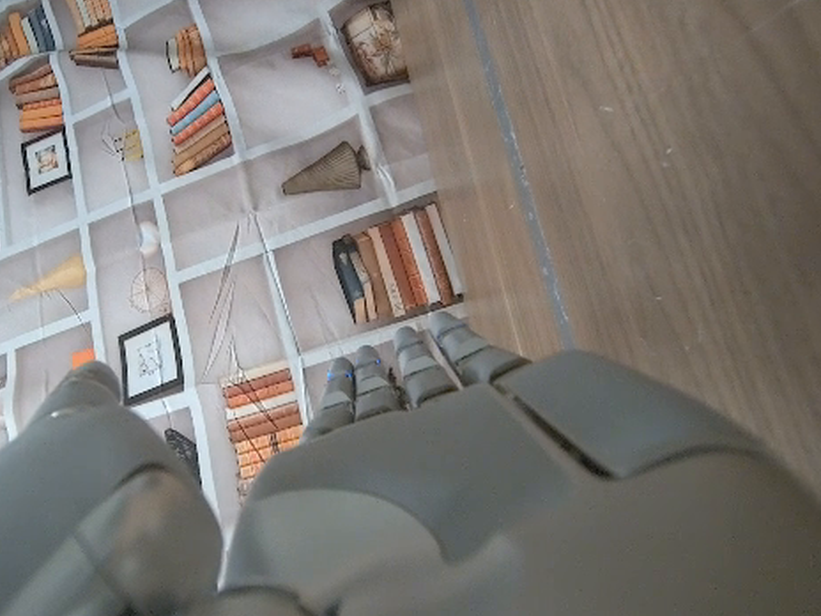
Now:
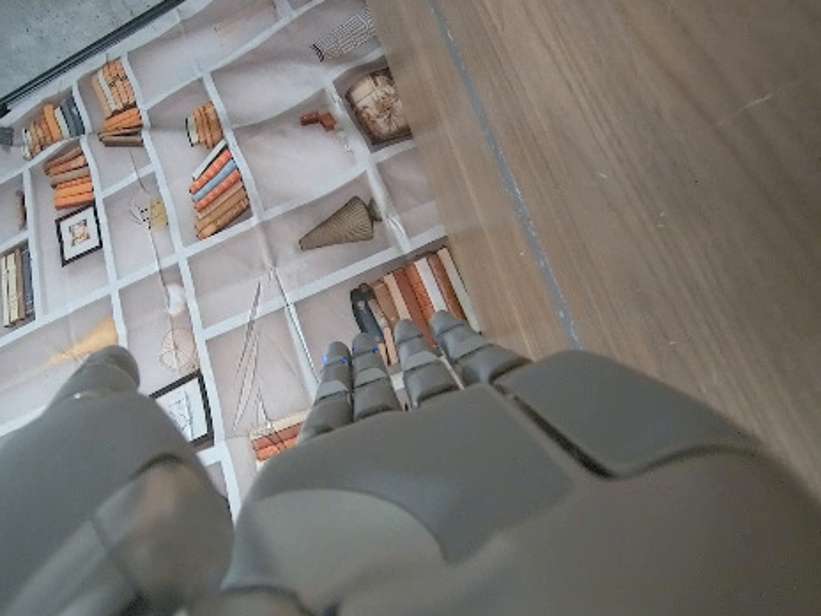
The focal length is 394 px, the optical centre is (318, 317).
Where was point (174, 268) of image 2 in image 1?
[148, 205]
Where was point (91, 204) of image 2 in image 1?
[60, 129]
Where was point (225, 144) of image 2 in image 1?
[208, 73]
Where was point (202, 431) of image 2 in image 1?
[171, 376]
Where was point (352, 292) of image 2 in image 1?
[335, 243]
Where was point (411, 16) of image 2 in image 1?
out of view
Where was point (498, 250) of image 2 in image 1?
[486, 203]
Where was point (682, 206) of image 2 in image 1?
[693, 137]
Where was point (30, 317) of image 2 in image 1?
out of view
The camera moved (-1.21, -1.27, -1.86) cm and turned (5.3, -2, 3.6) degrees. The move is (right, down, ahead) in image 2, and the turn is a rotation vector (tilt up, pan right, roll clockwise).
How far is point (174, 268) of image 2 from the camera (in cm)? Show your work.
Match in image 1: (148, 205)
Lens distortion: small, but non-square pixels can throw off triangulation
Estimated depth ≈ 69.3 cm
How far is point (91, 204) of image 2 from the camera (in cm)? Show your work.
Match in image 1: (60, 129)
Lens distortion: small, but non-square pixels can throw off triangulation
Estimated depth ≈ 78.7 cm
